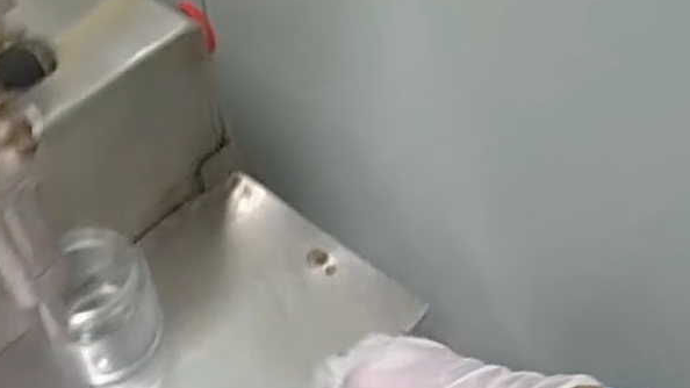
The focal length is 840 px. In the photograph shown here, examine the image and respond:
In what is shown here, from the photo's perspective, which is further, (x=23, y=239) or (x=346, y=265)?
(x=346, y=265)

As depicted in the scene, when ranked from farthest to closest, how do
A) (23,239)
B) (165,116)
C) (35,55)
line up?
(165,116)
(23,239)
(35,55)

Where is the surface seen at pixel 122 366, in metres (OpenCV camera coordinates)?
(-0.130, 0.101, 0.496)

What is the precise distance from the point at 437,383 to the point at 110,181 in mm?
224

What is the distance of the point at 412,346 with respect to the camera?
1.300ft

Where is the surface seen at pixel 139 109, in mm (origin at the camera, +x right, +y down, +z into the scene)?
(-113, -47, 464)

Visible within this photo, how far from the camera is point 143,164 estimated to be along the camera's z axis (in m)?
0.492

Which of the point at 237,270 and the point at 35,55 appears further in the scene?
the point at 237,270

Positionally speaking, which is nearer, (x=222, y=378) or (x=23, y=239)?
(x=23, y=239)

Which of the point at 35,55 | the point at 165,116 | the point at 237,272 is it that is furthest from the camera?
the point at 237,272

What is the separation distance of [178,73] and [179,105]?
2.2cm

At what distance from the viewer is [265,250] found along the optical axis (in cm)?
53.8

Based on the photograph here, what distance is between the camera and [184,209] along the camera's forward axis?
0.550m

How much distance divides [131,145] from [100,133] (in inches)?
1.11

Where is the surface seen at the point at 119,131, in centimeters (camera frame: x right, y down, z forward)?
(-12.4, -3.4, 46.3)

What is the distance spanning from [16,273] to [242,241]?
0.229m

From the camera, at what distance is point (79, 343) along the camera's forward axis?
465mm

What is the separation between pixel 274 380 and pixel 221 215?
0.364 ft

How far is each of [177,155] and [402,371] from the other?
0.691 ft

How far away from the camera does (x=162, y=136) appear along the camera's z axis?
1.611 ft

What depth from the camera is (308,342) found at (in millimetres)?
519

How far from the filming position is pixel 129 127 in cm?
46.6

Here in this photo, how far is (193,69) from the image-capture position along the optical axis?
1.572ft
